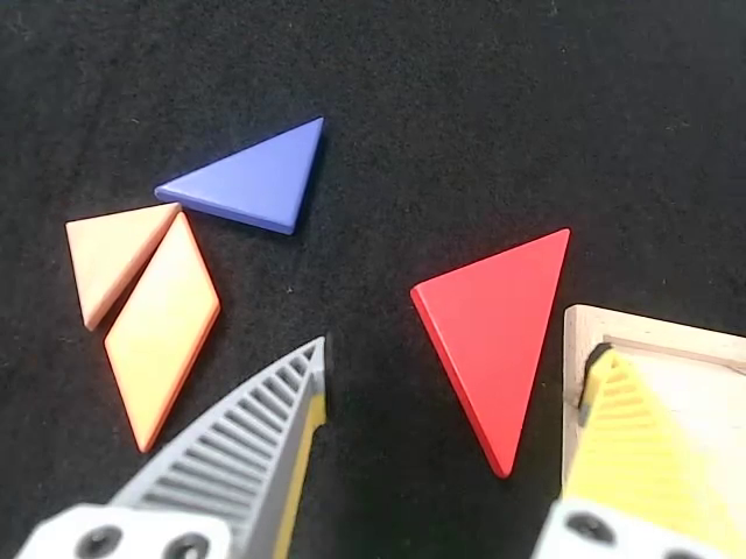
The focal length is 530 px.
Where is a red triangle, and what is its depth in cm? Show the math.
Pixel: (483, 311)
Edge pixels: (425, 326), (539, 354)
Apparent size = √((539 - 425)² + (354 - 326)²) = 117 px
Actual size ≈ 3.9 cm
Depth = focal length · actual size / apparent size = 530 · 3.9 / 117 = 17.7 cm
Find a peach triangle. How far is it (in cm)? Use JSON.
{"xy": [112, 245], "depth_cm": 17.1}
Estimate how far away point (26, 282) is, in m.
0.169
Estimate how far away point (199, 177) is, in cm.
18.7
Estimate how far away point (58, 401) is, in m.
0.158
